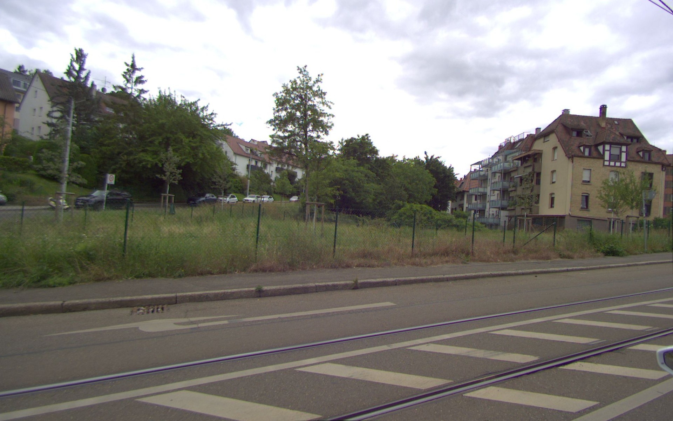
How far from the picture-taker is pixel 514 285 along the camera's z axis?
7487 mm

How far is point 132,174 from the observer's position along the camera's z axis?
36032 millimetres

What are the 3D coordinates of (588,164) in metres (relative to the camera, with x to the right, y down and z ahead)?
(31.28, -5.82, 43.32)

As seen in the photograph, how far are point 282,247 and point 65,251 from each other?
4.57 metres

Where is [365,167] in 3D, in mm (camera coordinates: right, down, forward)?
(4085, -6847, 53501)

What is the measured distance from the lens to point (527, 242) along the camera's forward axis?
1348 centimetres

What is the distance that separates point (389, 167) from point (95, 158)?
4304 centimetres

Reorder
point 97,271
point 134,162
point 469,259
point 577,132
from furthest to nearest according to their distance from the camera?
1. point 577,132
2. point 134,162
3. point 469,259
4. point 97,271

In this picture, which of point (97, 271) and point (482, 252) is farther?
point (482, 252)

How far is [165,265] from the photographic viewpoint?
24.7 feet

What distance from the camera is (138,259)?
7.45 meters

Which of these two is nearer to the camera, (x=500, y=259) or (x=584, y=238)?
(x=500, y=259)

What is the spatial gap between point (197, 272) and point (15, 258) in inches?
127

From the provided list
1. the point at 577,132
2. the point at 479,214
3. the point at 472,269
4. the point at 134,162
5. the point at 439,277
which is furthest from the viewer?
the point at 479,214

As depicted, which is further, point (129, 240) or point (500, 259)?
point (500, 259)

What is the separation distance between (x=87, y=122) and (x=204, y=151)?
1818 centimetres

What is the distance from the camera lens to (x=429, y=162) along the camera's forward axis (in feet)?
232

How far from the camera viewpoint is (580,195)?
143 ft

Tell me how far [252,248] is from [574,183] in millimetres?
47167

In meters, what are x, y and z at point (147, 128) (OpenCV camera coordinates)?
(-19.99, -8.42, 36.04)

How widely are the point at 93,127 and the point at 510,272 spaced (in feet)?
149

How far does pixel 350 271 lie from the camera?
826 centimetres

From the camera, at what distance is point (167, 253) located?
7655 mm
